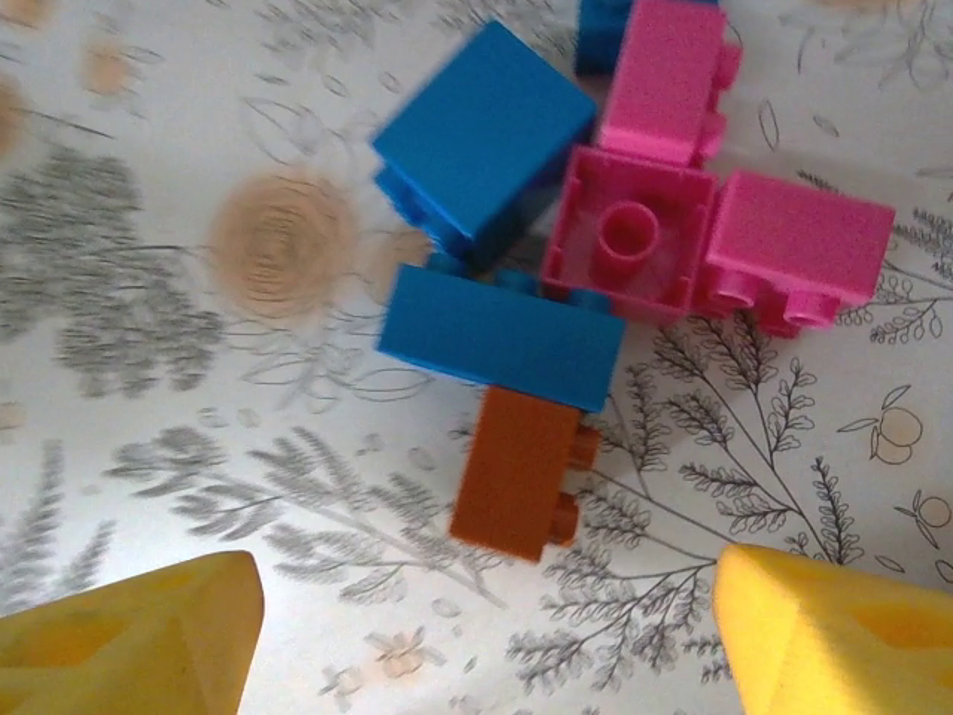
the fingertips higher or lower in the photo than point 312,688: higher
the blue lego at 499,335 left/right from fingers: 3 millimetres to the right
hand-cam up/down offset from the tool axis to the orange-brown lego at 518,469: 3 millimetres up
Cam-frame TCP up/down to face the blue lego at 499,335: up
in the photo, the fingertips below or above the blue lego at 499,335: below
